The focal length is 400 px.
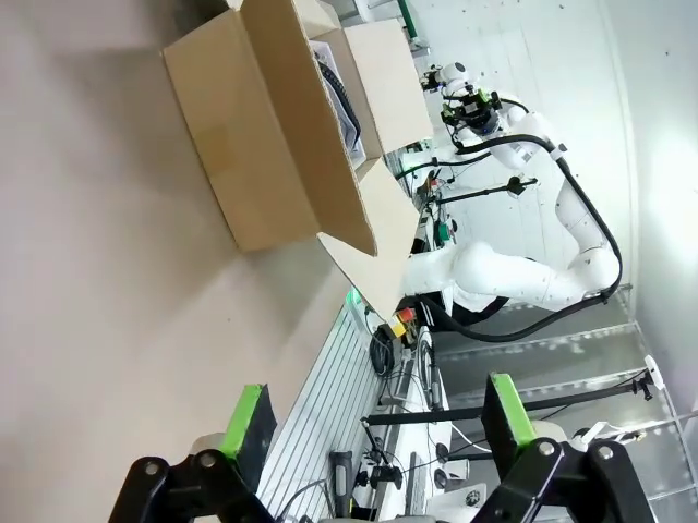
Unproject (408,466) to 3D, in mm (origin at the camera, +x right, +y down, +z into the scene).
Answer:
(160, 539, 968)

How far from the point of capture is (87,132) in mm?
262

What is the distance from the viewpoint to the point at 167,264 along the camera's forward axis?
13.19 inches

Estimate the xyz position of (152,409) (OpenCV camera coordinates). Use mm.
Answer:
(-165, 119, 288)

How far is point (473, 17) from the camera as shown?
259.2 centimetres

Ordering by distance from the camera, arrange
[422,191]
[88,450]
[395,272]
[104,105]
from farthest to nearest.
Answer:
[422,191]
[395,272]
[104,105]
[88,450]

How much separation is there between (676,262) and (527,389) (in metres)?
1.623

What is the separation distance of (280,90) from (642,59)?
317.5cm

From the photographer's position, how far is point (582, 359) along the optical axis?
9.743 ft

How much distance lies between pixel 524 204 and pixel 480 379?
1.667m

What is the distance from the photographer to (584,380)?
2.789 metres

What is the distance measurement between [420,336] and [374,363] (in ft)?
0.880

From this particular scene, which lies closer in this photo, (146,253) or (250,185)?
(146,253)

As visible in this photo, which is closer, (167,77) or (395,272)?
(167,77)

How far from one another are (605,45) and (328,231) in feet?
11.061

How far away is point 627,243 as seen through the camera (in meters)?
3.123

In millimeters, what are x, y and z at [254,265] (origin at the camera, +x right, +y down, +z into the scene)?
(-113, -3, 464)

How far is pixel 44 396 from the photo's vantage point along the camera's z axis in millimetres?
201

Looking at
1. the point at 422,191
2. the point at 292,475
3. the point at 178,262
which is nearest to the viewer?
the point at 178,262

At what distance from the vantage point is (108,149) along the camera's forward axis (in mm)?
283

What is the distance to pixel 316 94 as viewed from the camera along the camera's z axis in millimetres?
303

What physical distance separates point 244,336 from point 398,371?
897 mm
